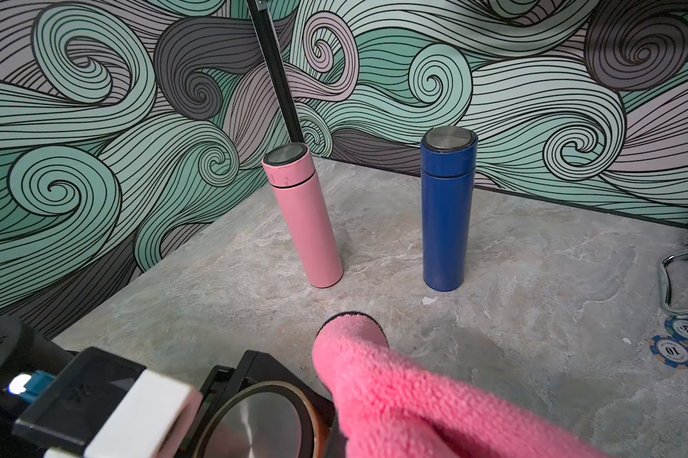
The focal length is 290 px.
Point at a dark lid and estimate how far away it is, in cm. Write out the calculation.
Pixel: (444, 140)
Endpoints: (423, 139), (475, 139)
Size in pixels = 475 − 423 = 52 px
Real size ≈ 5.8 cm
Depth = focal length × real size / size in pixels = 290 × 5.8 / 52 = 32.3 cm
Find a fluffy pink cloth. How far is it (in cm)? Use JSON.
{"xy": [447, 450], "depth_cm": 6.1}
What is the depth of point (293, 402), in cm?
15.4
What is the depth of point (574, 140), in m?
0.527
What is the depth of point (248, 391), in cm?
16.1
